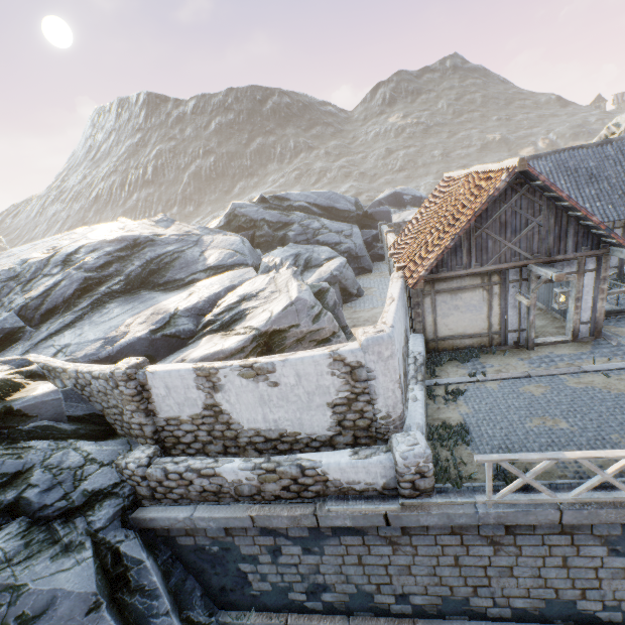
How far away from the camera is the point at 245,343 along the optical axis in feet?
33.5

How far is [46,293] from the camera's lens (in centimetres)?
1449

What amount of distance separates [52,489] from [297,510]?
534 cm

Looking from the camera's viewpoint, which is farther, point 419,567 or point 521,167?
point 521,167

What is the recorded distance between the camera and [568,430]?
24.4ft

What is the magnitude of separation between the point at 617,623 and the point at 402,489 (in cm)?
497

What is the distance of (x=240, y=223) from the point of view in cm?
2722

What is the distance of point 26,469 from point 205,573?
474 centimetres

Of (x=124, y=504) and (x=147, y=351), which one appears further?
(x=147, y=351)

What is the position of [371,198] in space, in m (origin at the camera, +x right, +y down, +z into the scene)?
(10.45, -20.23, 57.36)

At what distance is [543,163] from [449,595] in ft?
55.7

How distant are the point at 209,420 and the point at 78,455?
10.8 ft

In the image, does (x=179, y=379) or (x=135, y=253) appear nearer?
(x=179, y=379)

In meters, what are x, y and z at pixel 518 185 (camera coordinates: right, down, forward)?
(5.90, -3.62, 9.27)

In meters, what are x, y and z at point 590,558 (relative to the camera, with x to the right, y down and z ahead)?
(5.36, 4.75, 6.16)

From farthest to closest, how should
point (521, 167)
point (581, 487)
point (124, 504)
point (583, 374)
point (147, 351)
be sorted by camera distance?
point (147, 351), point (583, 374), point (521, 167), point (124, 504), point (581, 487)

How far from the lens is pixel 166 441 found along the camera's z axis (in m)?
8.26

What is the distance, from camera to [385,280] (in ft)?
73.4

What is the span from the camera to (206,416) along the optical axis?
7.82 m

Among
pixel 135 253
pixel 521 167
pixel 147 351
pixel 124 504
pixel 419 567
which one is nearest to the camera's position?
pixel 419 567

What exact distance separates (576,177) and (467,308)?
364 inches

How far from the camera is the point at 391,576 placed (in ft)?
22.8

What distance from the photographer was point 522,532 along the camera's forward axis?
6.28 metres
